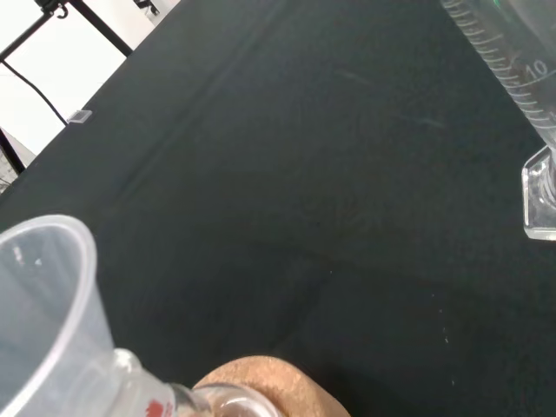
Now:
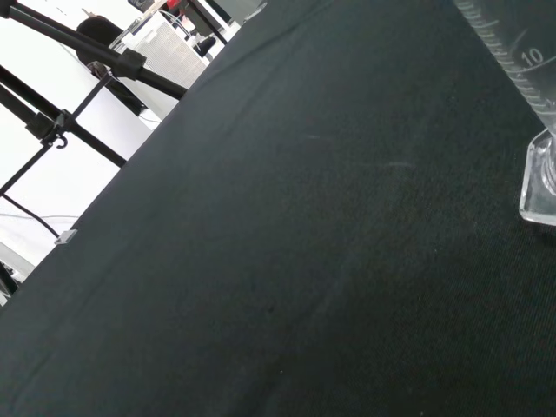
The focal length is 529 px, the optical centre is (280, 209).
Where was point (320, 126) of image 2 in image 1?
[357, 65]
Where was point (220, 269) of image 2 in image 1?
[265, 182]
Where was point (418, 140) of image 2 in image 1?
[450, 104]
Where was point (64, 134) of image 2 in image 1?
[66, 4]
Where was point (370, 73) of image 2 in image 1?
[407, 23]
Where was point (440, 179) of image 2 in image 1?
[467, 144]
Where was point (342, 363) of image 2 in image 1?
[382, 272]
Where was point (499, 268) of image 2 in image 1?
[506, 223]
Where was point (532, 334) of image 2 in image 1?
[524, 272]
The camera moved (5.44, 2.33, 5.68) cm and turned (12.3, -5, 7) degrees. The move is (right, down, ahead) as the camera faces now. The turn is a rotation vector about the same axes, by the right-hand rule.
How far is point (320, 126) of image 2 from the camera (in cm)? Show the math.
In image 1: (357, 65)
Lens distortion: small
Corrected for the turn = (357, 65) rotated by (-12.3, 5, -7) degrees = (390, 170)
Disparity in x = 390 - 320 = 70 px
Pixels from centre = 390 - 280 = 110 px
Depth = (focal length · move right - pixels from centre · move ahead) / disparity = (529 · 5.44 - 110 · 5.68) / 70 = (2877.76 - 624.8) / 70 = 2252.96 / 70 = 32.2 cm
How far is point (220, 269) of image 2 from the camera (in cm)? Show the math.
In image 1: (265, 182)
Lens distortion: small
Corrected for the turn = (265, 182) rotated by (-12.3, 5, -7) degrees = (315, 295)
Disparity in x = 315 - 220 = 95 px
Pixels from centre = 315 - 280 = 35 px
Depth = (focal length · move right - pixels from centre · move ahead) / disparity = (529 · 5.44 - 35 · 5.68) / 95 = (2877.76 - 198.8) / 95 = 2678.96 / 95 = 28.2 cm
